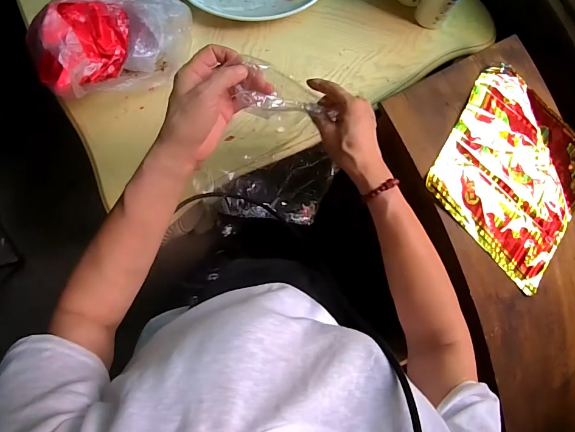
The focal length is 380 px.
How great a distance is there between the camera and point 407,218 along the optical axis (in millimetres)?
386

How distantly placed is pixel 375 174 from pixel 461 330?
19.0 cm

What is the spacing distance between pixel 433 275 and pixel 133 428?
31.5 centimetres

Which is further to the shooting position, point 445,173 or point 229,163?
point 229,163

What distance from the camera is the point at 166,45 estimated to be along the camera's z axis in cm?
55.6

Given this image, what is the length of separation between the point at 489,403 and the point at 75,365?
0.345 metres

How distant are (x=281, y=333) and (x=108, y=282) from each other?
0.559 ft

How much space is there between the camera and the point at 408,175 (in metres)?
0.540

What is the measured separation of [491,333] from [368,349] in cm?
37.2

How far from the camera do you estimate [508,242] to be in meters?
0.519

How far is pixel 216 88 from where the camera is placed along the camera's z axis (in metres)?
0.304

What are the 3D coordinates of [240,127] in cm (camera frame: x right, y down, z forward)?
(-7.6, -14.6, 60.8)

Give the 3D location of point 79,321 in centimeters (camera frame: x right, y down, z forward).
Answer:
(-19.0, 10.0, 30.1)

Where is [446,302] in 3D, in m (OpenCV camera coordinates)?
(0.172, 0.088, 0.365)

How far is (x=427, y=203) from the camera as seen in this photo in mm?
528

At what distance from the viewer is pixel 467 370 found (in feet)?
1.063

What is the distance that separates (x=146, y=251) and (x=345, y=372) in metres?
0.215

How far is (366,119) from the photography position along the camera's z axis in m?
0.396

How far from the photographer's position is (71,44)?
364 mm
